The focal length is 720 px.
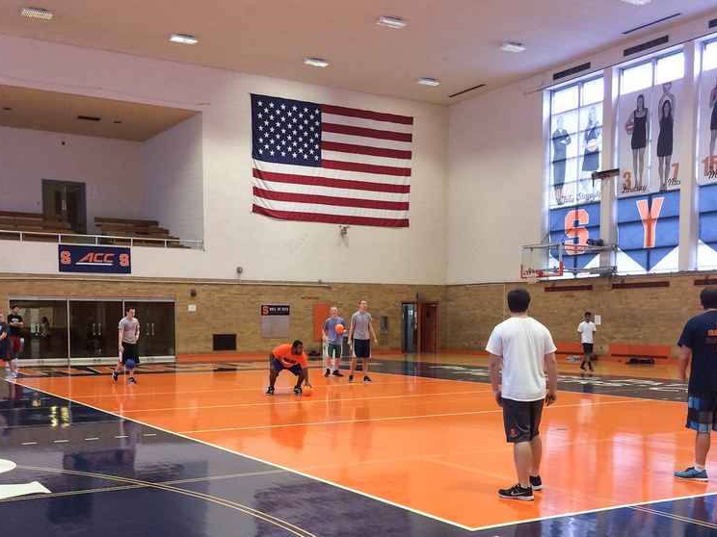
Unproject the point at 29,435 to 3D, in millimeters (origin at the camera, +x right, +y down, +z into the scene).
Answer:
(-4681, 2378, 10156)

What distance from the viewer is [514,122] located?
33863 mm

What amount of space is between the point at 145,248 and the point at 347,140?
1094 centimetres

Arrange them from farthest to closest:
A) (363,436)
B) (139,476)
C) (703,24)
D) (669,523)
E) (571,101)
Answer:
(571,101) > (703,24) > (363,436) > (139,476) > (669,523)

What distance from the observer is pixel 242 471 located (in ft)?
25.9

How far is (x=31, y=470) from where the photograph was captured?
7.80m

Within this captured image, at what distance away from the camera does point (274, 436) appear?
10.3m

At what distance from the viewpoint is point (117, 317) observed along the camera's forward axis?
2932cm

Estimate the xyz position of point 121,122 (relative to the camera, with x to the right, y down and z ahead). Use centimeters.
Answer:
(-1058, -653, 3196)

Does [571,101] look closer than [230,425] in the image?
No

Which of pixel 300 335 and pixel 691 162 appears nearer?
pixel 691 162

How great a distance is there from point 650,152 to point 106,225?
23390mm

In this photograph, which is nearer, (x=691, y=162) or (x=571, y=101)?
(x=691, y=162)

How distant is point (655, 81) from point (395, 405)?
20.4 m

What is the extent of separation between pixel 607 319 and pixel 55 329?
22139mm

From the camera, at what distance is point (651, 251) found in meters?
28.0

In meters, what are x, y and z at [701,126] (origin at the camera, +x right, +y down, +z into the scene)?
(12.56, -5.21, 26.35)

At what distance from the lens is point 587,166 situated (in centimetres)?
3064

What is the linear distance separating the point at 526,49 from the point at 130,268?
18636 millimetres

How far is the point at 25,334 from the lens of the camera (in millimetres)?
27399

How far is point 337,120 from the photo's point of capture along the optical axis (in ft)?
112

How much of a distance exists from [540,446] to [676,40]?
24.6 metres

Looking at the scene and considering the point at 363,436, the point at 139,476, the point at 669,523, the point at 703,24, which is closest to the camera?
the point at 669,523
